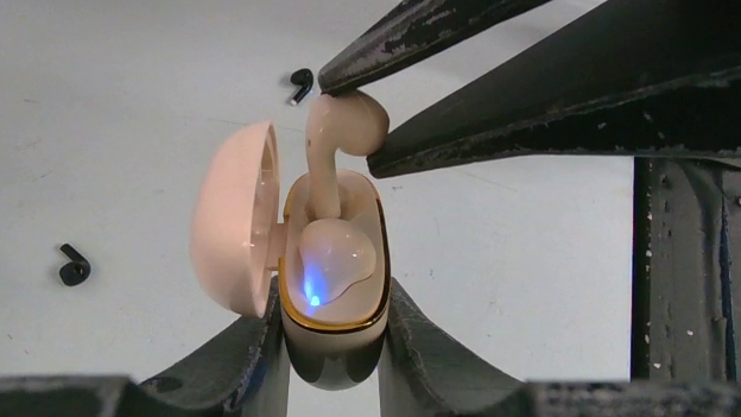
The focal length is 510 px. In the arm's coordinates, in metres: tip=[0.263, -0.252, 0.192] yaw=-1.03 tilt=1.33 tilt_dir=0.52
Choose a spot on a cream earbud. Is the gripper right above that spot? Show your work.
Cream earbud: pixel (335, 244)
Going straight down, the gripper lands at: (338, 289)
Error right in the picture ≈ -0.005 m
Error up in the picture ≈ -0.008 m, ignoring height (the point only appears above the landing spot because of the viewpoint)
Picture right, in the arm's axes = (cos(yaw), sin(yaw)) = (cos(-1.03), sin(-1.03)) = (0.515, -0.857)
Picture up, in the arm's axes = (-sin(yaw), cos(yaw)) = (0.857, 0.515)
Move = error right × picture right + error up × picture up = -0.005 × (0.515, -0.857) + (-0.008) × (0.857, 0.515) = (-0.009, 0.000) m
Goal = tip + move = (0.263, -0.252) + (-0.009, 0.000) = (0.254, -0.252) m
Length of the move = √((-0.009)² + 0.000²) = 0.009 m
Lined up (within 0.02 m)? 0.009 < 0.02, so yes
